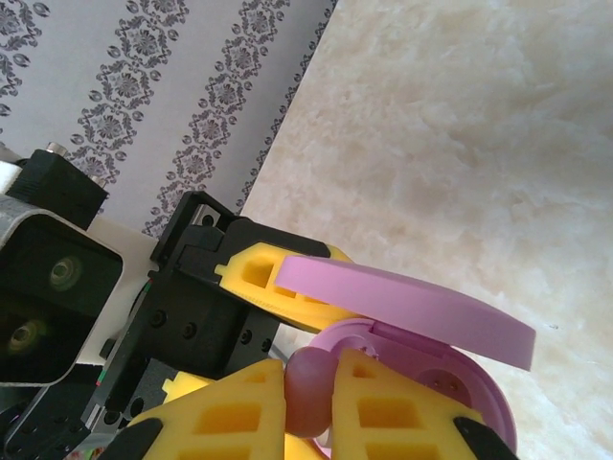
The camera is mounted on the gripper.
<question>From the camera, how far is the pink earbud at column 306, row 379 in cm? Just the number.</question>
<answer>8.3</answer>
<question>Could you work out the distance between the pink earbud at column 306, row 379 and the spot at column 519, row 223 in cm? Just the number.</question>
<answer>30.6</answer>
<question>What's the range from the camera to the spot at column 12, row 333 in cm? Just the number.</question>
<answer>9.3</answer>
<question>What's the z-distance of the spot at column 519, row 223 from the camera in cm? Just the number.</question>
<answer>32.4</answer>
